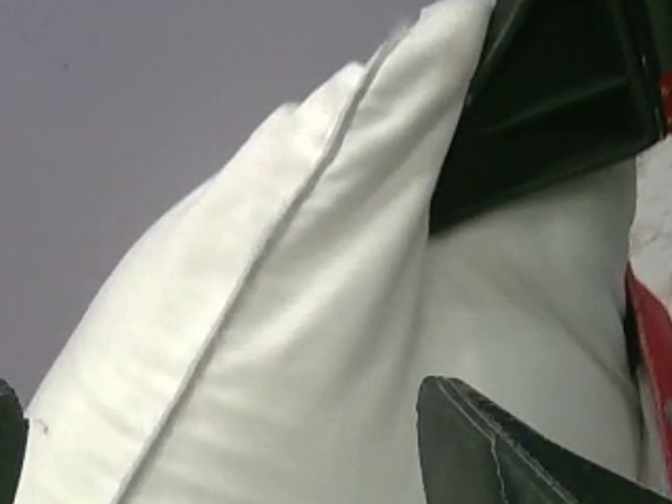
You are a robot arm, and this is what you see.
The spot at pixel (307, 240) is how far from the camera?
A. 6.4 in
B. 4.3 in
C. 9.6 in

C

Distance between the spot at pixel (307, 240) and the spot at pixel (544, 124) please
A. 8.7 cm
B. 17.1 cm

A

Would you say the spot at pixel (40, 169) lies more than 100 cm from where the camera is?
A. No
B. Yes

A

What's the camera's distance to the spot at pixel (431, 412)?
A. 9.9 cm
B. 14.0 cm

B

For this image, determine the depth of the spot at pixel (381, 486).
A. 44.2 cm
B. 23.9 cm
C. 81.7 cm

B

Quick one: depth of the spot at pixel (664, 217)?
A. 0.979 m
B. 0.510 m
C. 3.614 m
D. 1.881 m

A

